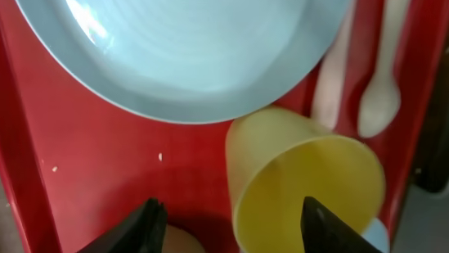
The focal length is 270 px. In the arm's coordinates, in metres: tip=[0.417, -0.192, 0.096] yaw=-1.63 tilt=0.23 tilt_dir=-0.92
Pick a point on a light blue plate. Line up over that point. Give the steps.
Light blue plate: at (192, 42)
Going straight down, the gripper lands at: (208, 120)
Error right in the picture ≈ -0.009 m
Error up in the picture ≈ 0.055 m
Picture right, in the arm's axes = (cos(yaw), sin(yaw)) = (cos(-1.63), sin(-1.63)) = (-0.059, -0.998)
Picture up, in the arm's axes = (-sin(yaw), cos(yaw)) = (0.998, -0.059)
Move = error right · picture right + error up · picture up = -0.009 · (-0.059, -0.998) + 0.055 · (0.998, -0.059) = (0.055, 0.006) m
Target = tip + move = (0.417, -0.192) + (0.055, 0.006) = (0.472, -0.186) m
Length of the move = √(0.055² + 0.006²) = 0.055 m
Lined up before moving (within 0.02 m)? 0.055 ≥ 0.02, so no
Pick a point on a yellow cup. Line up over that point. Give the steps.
Yellow cup: at (307, 182)
Going straight down, the gripper lands at: (208, 120)
Error right in the picture ≈ 0.057 m
Error up in the picture ≈ -0.027 m
Picture right, in the arm's axes = (cos(yaw), sin(yaw)) = (cos(-1.63), sin(-1.63)) = (-0.059, -0.998)
Picture up, in the arm's axes = (-sin(yaw), cos(yaw)) = (0.998, -0.059)
Move = error right · picture right + error up · picture up = 0.057 · (-0.059, -0.998) + (-0.027) · (0.998, -0.059) = (-0.030, -0.055) m
Target = tip + move = (0.417, -0.192) + (-0.030, -0.055) = (0.387, -0.247) m
Length of the move = √((-0.030)² + (-0.055)²) = 0.063 m
Lined up before moving (within 0.02 m)? 0.063 ≥ 0.02, so no
